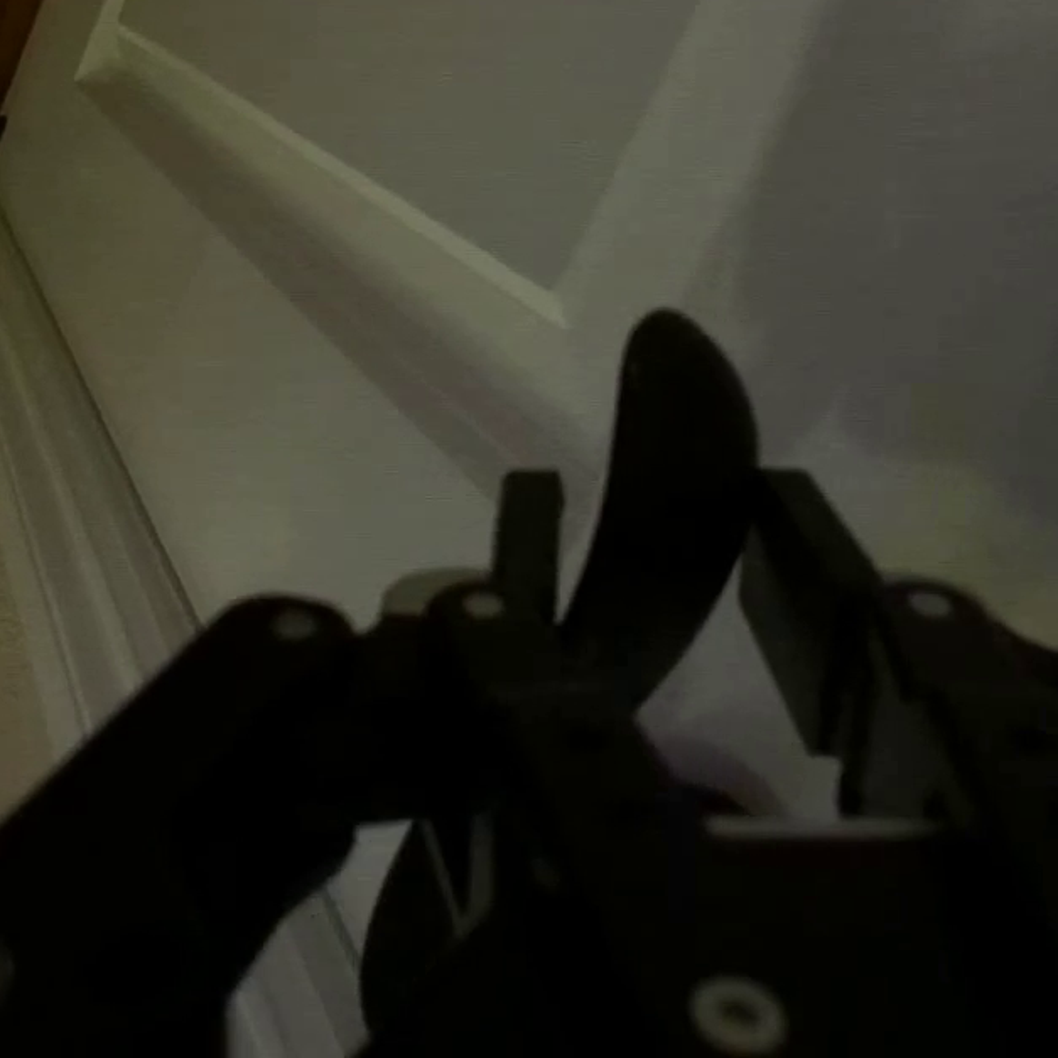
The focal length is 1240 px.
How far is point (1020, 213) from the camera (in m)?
0.201
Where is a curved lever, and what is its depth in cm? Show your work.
Location: (670, 468)
Opposite edges: (602, 500), (747, 534)
Size in pixels = sqrt((747 - 602)^2 + (534 - 500)^2) = 149 px
True size ≈ 2.0 cm
Distance = focal length * true size / size in pixels = 1240 * 2.0 / 149 = 16.6 cm
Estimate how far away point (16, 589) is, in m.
0.524
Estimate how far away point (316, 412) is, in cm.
38.1
